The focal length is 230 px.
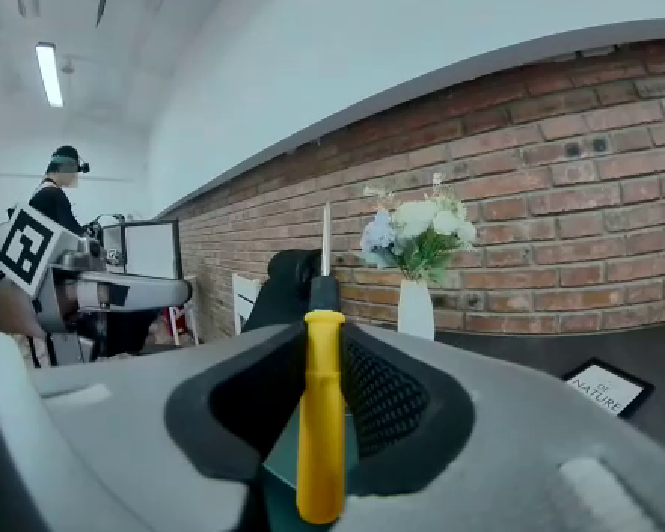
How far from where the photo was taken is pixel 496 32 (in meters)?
0.26

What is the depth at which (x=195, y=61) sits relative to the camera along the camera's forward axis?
1.21 m

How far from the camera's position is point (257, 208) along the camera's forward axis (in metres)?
1.10

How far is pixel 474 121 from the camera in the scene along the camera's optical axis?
45.5cm

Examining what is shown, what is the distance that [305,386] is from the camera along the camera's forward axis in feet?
0.37

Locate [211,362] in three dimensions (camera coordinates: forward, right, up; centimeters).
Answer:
(7.2, -4.0, -3.4)

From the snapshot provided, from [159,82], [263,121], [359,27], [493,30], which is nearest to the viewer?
[493,30]

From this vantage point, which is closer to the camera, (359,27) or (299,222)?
(359,27)

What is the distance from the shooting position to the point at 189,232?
1.89m

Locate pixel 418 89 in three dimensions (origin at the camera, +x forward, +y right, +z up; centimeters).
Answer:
(45.0, 23.0, 43.8)

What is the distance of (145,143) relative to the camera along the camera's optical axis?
8.643 feet

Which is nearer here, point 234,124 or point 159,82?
point 234,124

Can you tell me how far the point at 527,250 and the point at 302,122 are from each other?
0.74 meters

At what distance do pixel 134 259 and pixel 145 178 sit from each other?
8.647 feet

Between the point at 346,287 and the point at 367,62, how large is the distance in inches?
28.37

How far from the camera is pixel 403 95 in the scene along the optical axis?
0.48m

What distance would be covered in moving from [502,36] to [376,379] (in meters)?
0.63
